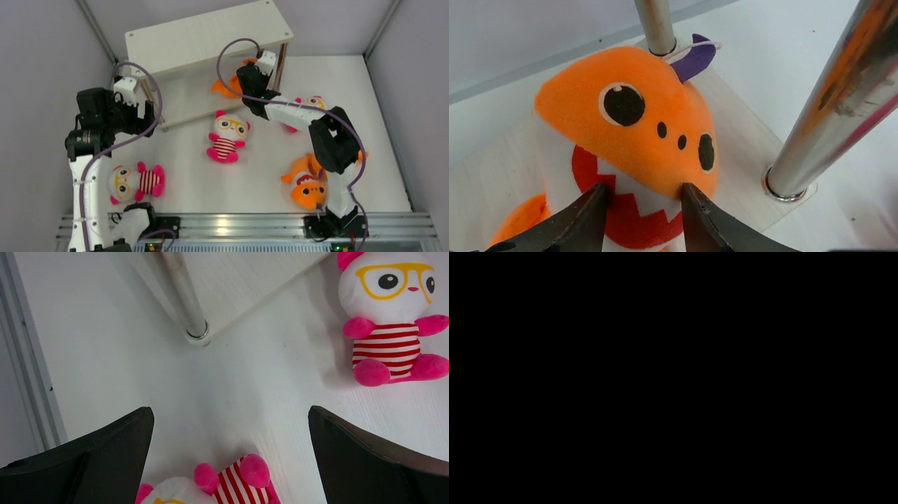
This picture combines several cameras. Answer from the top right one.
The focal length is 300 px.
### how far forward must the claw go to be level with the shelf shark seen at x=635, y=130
roughly 14 mm

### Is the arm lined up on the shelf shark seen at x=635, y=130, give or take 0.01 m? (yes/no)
no

